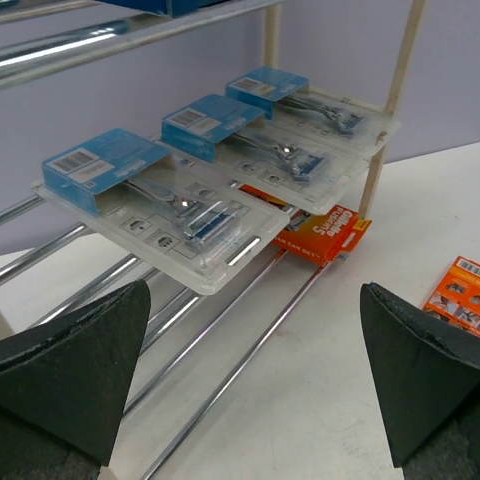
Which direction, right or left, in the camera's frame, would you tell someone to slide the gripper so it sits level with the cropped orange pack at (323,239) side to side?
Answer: right
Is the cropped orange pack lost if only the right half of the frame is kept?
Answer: no
